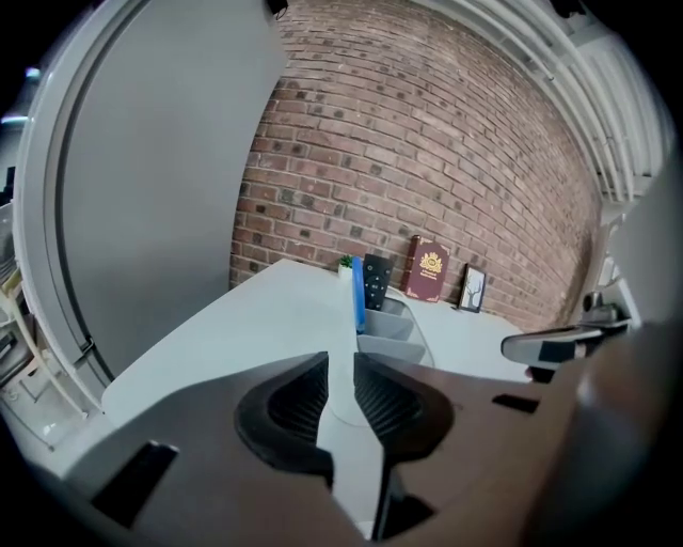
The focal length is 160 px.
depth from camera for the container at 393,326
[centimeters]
19.5 cm.
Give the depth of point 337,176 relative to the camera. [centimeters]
52.4 cm.
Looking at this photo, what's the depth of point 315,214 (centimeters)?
56.3 cm.
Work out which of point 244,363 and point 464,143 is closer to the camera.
Point 244,363.
